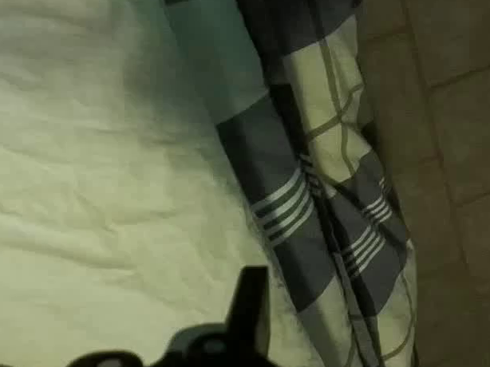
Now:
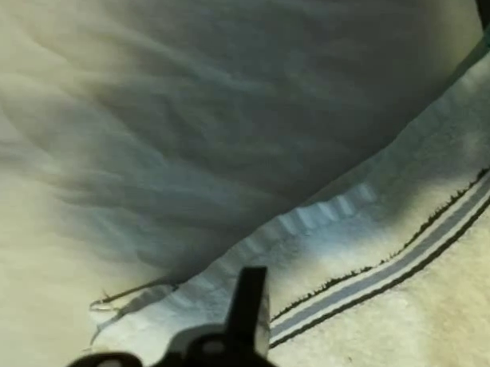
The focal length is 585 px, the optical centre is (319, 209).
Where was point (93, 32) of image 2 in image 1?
out of view
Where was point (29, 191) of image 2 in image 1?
out of view
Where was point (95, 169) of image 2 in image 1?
out of view
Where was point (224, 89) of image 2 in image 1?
out of view
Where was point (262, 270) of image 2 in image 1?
on the gripper
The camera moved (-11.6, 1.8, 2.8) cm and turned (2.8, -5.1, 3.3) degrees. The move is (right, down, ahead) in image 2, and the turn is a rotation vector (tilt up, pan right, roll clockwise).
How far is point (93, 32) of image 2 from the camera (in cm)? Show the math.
In image 1: out of view, so can't triangulate
Depth by eye: about 19.9 cm
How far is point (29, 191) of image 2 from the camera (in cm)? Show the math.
In image 1: out of view, so can't triangulate
Depth by eye: about 21.7 cm
